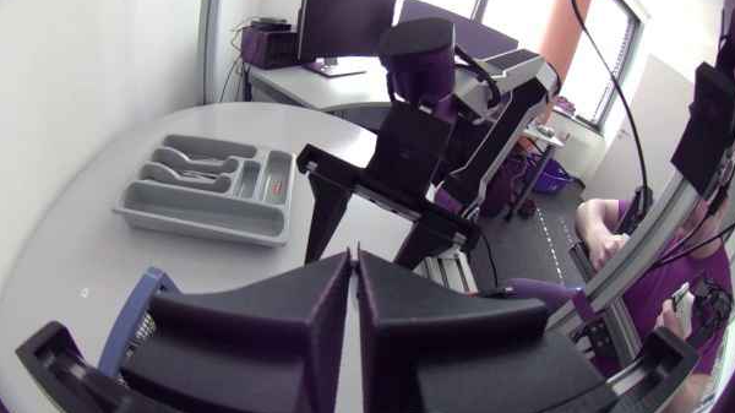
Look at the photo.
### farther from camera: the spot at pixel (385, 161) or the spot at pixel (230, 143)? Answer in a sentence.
Comparing the spot at pixel (230, 143) and the spot at pixel (385, 161), the more distant object is the spot at pixel (230, 143).

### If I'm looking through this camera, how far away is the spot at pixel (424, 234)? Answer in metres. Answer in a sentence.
The camera is separated from the spot at pixel (424, 234) by 0.212 m.

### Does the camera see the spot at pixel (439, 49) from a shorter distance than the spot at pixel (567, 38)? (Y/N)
Y.

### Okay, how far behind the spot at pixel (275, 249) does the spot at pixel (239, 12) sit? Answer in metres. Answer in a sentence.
Along the depth axis, the spot at pixel (239, 12) lies beyond the spot at pixel (275, 249) by 0.833 m.

